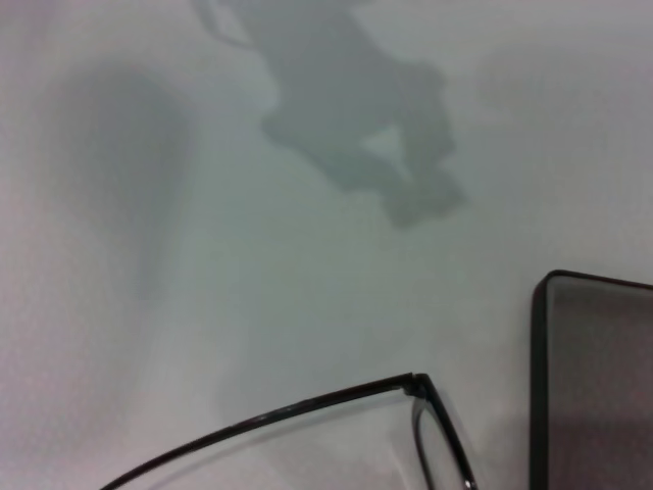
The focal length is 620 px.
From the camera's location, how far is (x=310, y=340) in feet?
0.86

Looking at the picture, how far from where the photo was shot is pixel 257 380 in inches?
10.03

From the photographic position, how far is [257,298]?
0.27 metres

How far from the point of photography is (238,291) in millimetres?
267

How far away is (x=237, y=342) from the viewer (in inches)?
10.23

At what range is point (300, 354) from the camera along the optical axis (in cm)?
25.9

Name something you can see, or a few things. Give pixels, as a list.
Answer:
- glasses (413, 388)
- case (597, 378)

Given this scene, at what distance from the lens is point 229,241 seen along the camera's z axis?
0.28m

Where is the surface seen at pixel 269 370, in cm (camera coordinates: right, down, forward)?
(-2.6, 5.1, 25.7)

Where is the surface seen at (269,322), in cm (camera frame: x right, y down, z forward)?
(-2.7, 3.2, 26.4)

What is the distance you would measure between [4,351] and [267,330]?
0.11m

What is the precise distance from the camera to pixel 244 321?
0.26 m
